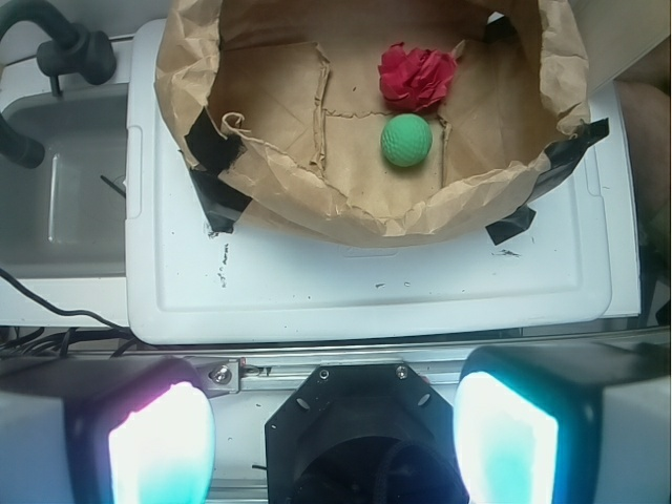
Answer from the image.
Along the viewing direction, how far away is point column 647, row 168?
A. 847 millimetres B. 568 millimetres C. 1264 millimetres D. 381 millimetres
D. 381 millimetres
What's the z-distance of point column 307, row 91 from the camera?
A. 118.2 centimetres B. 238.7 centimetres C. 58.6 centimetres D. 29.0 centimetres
D. 29.0 centimetres
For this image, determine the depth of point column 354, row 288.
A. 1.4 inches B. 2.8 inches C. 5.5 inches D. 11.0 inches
D. 11.0 inches
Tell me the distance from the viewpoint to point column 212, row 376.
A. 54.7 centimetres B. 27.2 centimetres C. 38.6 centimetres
B. 27.2 centimetres
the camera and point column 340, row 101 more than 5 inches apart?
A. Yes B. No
A. Yes
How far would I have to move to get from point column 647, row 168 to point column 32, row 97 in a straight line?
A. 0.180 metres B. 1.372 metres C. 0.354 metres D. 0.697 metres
D. 0.697 metres
